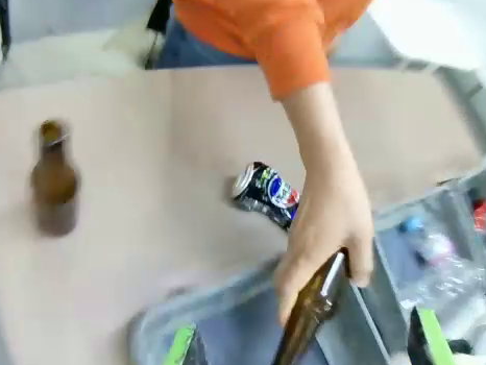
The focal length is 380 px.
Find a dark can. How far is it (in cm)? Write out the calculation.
Pixel: (260, 189)
Edge pixels: (258, 211), (277, 173)
Size in the image = sqrt((277 - 258)^2 + (211 - 173)^2) = 42 px
Physical size ≈ 6.1 cm
Depth = focal length * physical size / size in the image = 380 * 6.1 / 42 = 55.2 cm
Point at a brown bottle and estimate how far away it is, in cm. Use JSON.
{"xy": [54, 177], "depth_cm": 31.2}
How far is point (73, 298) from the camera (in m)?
0.410
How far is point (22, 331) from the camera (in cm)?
37.0
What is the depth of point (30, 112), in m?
0.459
